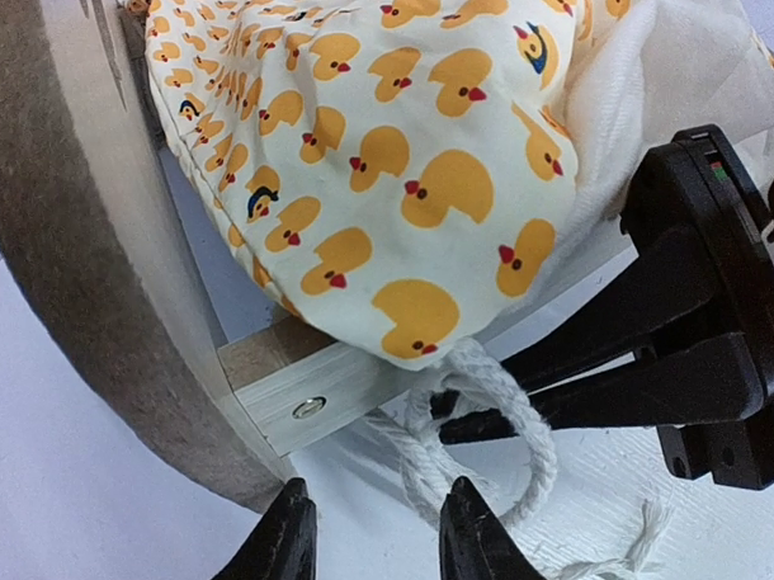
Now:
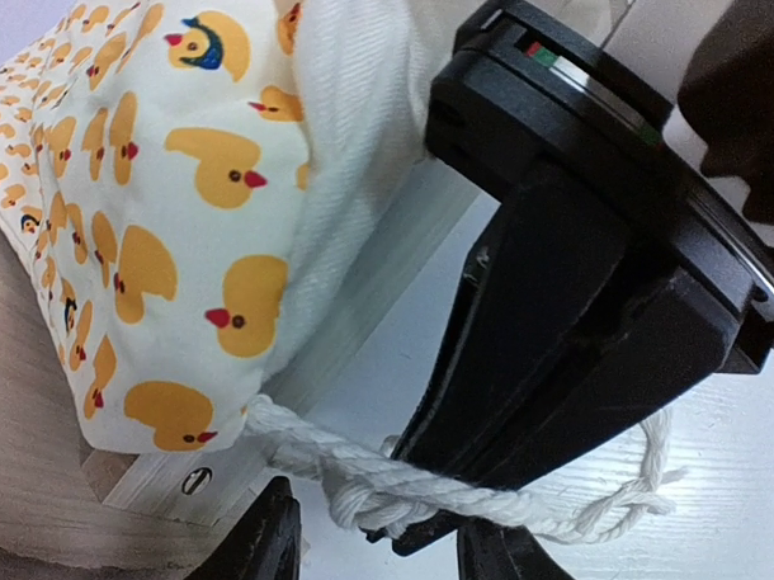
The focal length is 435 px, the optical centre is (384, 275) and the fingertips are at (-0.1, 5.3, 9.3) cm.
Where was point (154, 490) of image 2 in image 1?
[277, 400]
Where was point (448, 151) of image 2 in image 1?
[632, 211]
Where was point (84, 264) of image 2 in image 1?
[314, 164]
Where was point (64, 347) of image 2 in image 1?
[242, 229]
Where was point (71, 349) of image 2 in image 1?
[272, 232]
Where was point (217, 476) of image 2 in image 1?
[324, 410]
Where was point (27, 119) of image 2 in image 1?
[208, 19]
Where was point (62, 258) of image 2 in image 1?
[275, 149]
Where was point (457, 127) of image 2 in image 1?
[648, 189]
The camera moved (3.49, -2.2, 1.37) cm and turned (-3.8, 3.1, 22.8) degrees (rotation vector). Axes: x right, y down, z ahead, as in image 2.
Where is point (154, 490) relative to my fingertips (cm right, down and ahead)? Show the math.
Match in image 1: (277, 400)
Lens distortion: too large to triangulate
Estimated depth ≈ 8.0 cm
Right of the camera ≈ -5.2 cm
Down from the camera ≈ 4.8 cm
From the fingertips = (right, down, depth) - fingertips = (-5.2, 4.8, 8.0) - (-0.1, 5.3, 9.3) = (-5.1, -0.5, -1.3) cm
Would the fingertips close on that exact spot? no
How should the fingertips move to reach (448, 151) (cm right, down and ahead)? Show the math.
Match in image 1: (632, 211)
Lens distortion: too large to triangulate
Estimated depth ≈ 8.1 cm
Right of the camera = (x - centre x) * depth / focal length = (448 - 384) * 8.1 / 435 = 1.2 cm
Down from the camera = (y - centre y) * depth / focal length = (151 - 275) * 8.1 / 435 = -2.3 cm
From the fingertips = (right, down, depth) - fingertips = (1.2, -2.3, 8.1) - (-0.1, 5.3, 9.3) = (1.3, -7.6, -1.2) cm
Would the fingertips close on that exact spot? no
